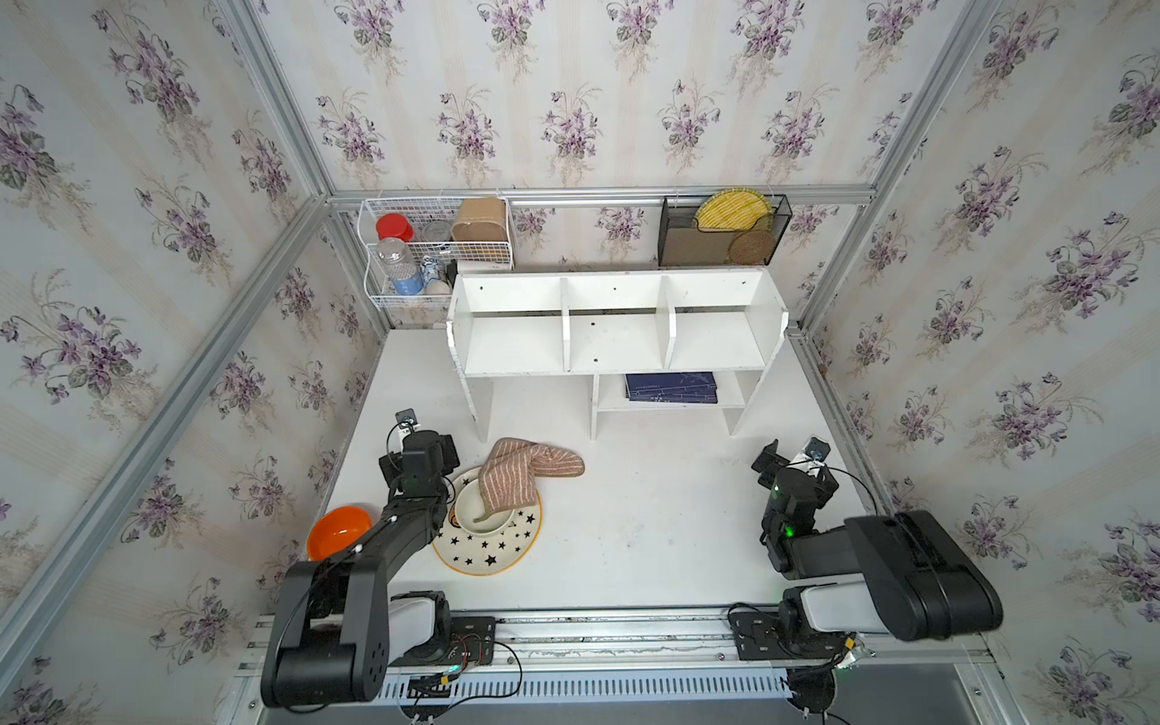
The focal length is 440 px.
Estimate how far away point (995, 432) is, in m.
0.757
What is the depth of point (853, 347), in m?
1.103
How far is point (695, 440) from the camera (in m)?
1.003
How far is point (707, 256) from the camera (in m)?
1.012
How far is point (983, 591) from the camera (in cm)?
43.5
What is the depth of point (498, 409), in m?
1.060
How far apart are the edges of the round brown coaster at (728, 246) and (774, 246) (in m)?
0.103
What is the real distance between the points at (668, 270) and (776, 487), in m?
0.417
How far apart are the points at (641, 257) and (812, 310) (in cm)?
51.3
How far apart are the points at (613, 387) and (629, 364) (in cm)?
13.2
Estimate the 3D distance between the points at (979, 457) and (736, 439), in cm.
41.8
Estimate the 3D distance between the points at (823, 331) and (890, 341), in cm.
23.3
